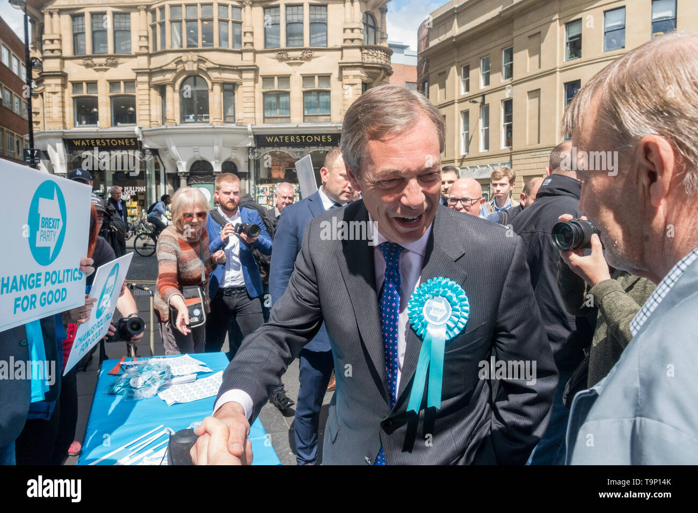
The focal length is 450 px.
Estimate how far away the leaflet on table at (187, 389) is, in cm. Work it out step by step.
Opposite edges: (159, 398), (222, 379)
True size: about 37.3 cm
Size in pixels = sqrt((222 - 159)^2 + (398 - 379)^2) = 66 px
Distance = focal length * true size / size in pixels = 450 * 37.3 / 66 = 254.3 cm
